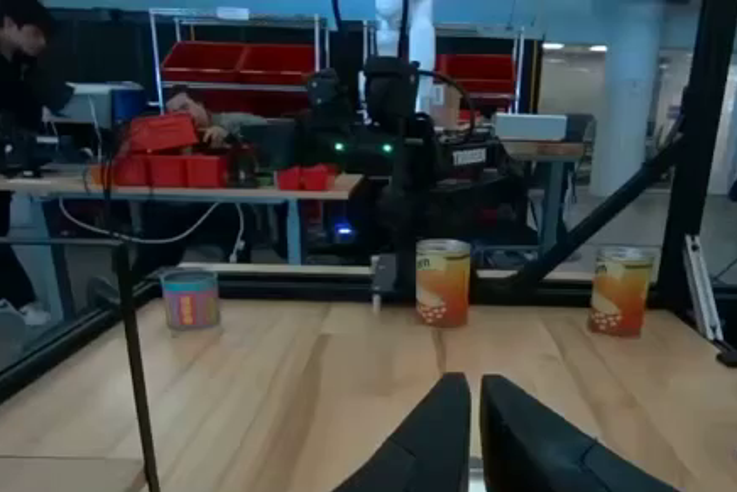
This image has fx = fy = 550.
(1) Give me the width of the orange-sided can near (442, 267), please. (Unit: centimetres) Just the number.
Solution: 6.4
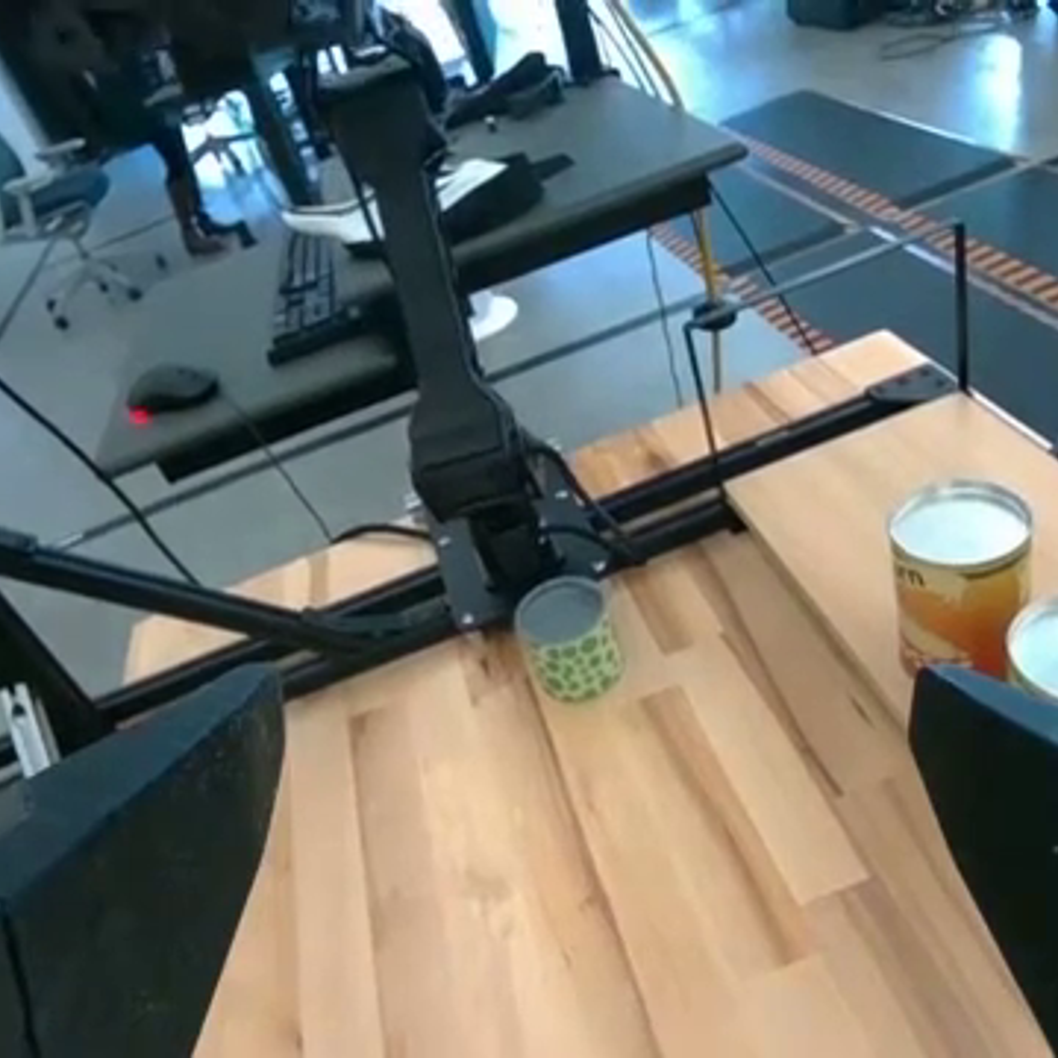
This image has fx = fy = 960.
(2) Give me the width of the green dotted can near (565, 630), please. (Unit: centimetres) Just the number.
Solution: 5.9
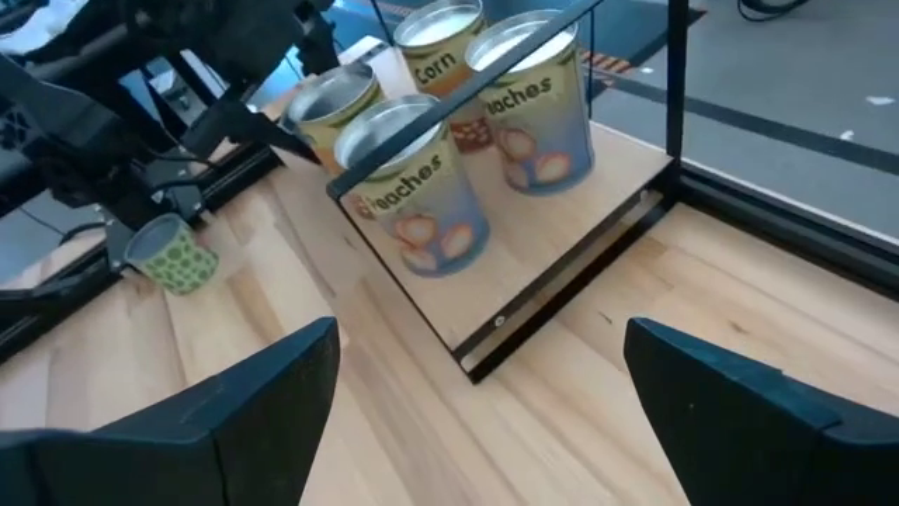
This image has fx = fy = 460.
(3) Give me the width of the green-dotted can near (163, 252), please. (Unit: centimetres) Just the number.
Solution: 5.6
